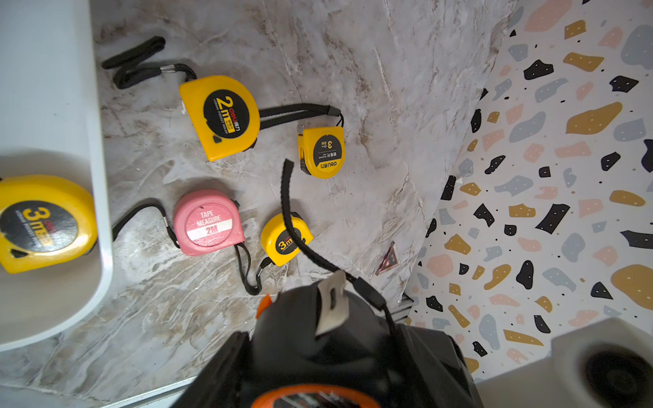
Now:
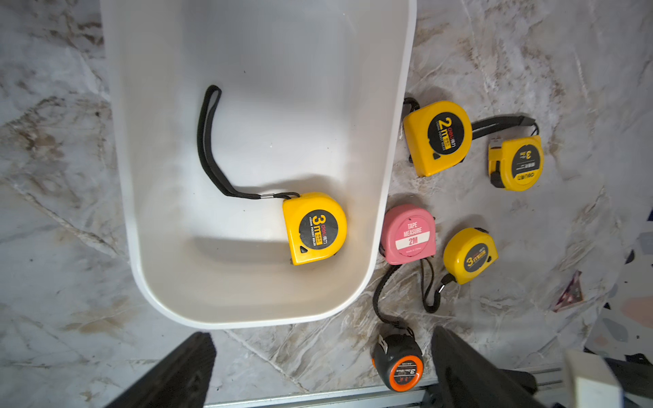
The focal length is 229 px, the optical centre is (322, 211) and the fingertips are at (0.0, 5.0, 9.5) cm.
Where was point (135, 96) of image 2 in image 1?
out of view
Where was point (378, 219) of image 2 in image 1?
[97, 208]
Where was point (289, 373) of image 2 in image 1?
[71, 390]
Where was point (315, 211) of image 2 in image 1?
[25, 202]
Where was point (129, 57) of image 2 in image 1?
out of view
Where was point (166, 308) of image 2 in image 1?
out of view
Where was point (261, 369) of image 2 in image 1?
[15, 398]
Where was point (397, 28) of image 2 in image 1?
out of view
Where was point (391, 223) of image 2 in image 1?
[179, 213]
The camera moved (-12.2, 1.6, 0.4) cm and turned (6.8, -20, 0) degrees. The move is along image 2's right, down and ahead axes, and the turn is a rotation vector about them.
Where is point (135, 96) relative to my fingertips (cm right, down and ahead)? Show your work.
In image 1: out of view, so can't triangulate
Estimated depth ≈ 13.2 cm
Right of the camera ≈ -10.8 cm
Down from the camera ≈ -6.3 cm
Offset = (right, down, depth) - fingertips = (-10.8, -6.3, 13.2) - (0.0, 5.0, 9.5) = (-10.8, -11.3, 3.7) cm
Between the fingers? no
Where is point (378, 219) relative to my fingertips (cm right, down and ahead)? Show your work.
In image 1: (97, 208)
Lens distortion: small
With the camera's turn undone = (97, 208) rotated by (-6.8, 20, 0) degrees = (217, 233)
Shift in x = 217 - 378 = -161 px
Pixels from centre = 217 - 322 = -105 px
Depth = (focal length · move right - pixels from centre · move ahead) / shift = (229 · (-12.2) - (-105) · 0.4) / (-161) = (-2793.8 - (-42)) / (-161) = -2751.8 / (-161) = 17.1 cm
Right of the camera = (x - centre x) · depth / focal length = (378 - 322) · 17.1 / 229 = 4.2 cm
Down from the camera = (y - centre y) · depth / focal length = (219 - 211) · 17.1 / 229 = 0.6 cm
Offset = (right, down, depth) - fingertips = (4.2, 0.6, 17.1) - (0.0, 5.0, 9.5) = (4.2, -4.4, 7.6) cm
Between the fingers? no
